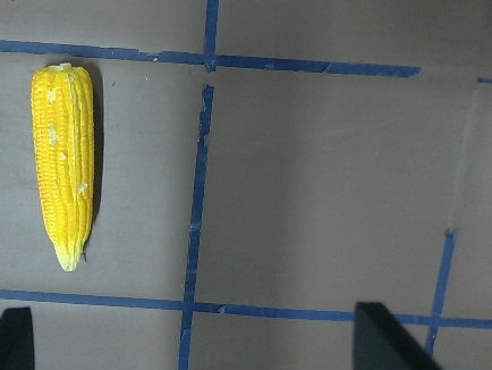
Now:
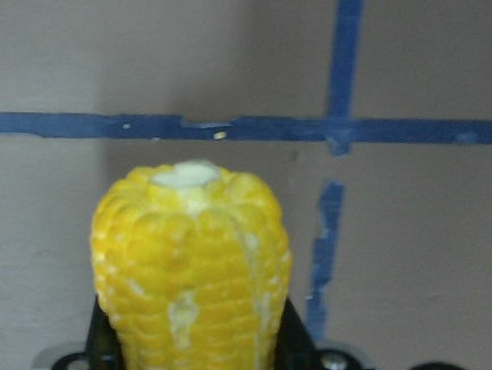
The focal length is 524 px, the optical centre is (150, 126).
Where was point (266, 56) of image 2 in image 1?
[177, 22]
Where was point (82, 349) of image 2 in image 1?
on the gripper
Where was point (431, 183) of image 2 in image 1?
[255, 87]
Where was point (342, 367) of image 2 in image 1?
on the gripper
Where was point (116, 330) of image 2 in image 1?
on the gripper
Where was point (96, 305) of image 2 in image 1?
on the gripper
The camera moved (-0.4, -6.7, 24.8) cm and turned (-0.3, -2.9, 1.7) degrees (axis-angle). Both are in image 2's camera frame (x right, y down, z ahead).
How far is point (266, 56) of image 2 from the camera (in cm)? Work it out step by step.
Same point in image 1: (177, 22)
Lens distortion: small
Without the rotation = (177, 22) rotated by (0.3, 2.9, -1.7) degrees = (201, 18)
Shift in x = 201 − 266 = -65 px
Pixels from centre = 201 − 150 = 51 px
Depth = (focal length × move right − pixels from centre × move ahead) ÷ shift = (524 × (-0.4) − 51 × 24.8) ÷ (-65) = (-209.6 − 1264.8) ÷ (-65) = -1474.4 ÷ (-65) = 22.7 cm
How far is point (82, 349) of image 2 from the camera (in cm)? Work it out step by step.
Same point in image 1: it moves with the camera, so can't triangulate
Estimated depth ≈ 12.2 cm
